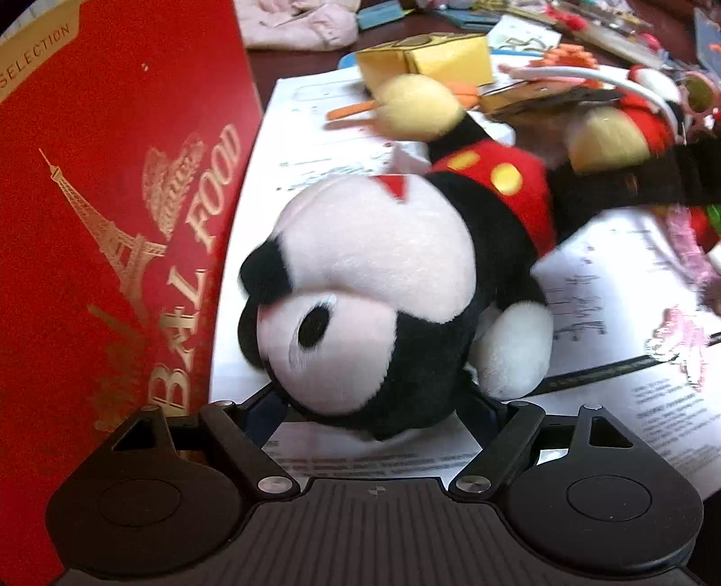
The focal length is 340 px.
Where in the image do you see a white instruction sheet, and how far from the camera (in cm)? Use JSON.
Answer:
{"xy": [600, 289], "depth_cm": 19.5}

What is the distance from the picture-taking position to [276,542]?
0.045 m

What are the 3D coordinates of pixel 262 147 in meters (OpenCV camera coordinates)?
(-0.112, -0.161, 0.300)

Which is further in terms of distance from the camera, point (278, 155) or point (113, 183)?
point (278, 155)

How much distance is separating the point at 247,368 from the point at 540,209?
0.605 feet

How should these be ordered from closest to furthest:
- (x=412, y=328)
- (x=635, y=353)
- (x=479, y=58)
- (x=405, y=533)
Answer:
(x=405, y=533) < (x=412, y=328) < (x=635, y=353) < (x=479, y=58)

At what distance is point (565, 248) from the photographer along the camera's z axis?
213mm

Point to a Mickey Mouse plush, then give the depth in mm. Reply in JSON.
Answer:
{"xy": [388, 289], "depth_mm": 101}

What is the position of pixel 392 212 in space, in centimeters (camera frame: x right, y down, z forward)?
(0.6, -2.9, 10.3)

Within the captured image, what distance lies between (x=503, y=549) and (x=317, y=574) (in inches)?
1.18

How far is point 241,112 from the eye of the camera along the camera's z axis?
26.6 centimetres

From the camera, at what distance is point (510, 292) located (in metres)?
0.123

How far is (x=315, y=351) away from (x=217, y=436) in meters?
0.040

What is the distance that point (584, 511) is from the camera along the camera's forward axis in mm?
45

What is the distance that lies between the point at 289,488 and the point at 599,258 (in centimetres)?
24.4

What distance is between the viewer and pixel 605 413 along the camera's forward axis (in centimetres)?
7.9

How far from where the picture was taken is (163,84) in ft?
0.454

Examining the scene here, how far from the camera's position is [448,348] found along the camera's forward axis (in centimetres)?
10.6

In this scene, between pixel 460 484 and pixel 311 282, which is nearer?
pixel 460 484
